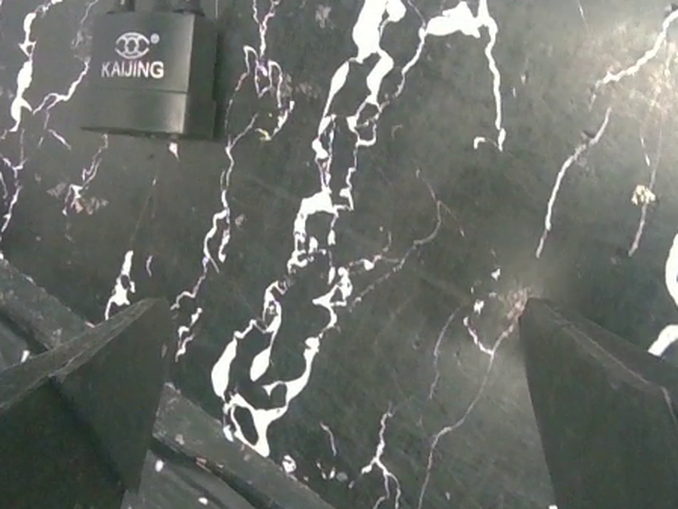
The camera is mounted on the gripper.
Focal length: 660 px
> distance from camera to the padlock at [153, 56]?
approx. 25.2 cm
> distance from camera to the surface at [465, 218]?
approx. 23.2 cm
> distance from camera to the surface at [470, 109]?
approx. 22.7 cm
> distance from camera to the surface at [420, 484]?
approx. 25.0 cm
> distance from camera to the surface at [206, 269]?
approx. 28.3 cm
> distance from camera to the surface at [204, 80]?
approx. 25.9 cm
